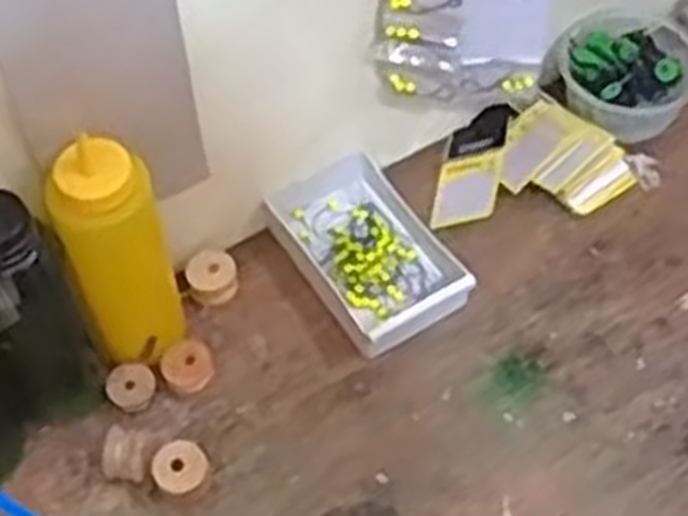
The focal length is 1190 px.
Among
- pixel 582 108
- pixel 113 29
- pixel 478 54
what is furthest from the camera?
pixel 582 108

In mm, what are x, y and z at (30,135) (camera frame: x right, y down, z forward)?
(-173, -68, 650)

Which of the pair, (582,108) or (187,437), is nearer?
(187,437)

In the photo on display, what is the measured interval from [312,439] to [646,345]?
0.229 meters

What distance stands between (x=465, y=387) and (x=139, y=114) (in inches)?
10.80

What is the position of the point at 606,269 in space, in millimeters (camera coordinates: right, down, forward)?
(180, 8, 818)

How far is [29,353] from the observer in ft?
2.310

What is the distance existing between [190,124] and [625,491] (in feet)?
1.138

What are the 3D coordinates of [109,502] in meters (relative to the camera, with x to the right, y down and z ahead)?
(-0.145, 0.152, 0.734)

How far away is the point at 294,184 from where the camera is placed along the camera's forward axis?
83.6cm

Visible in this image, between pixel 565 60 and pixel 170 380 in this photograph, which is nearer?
pixel 170 380

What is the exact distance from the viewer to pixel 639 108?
2.755ft

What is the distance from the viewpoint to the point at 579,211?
0.820 metres

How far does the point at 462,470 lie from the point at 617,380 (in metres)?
0.121

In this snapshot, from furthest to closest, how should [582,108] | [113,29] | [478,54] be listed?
[582,108] > [478,54] > [113,29]

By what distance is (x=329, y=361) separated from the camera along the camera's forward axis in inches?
31.04

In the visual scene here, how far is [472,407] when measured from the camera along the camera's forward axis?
0.767m

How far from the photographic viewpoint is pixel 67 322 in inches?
27.37

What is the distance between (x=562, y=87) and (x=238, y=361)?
0.996 ft

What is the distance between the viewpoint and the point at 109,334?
2.481ft

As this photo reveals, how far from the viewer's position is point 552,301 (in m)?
0.806

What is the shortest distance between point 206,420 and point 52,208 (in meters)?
0.182
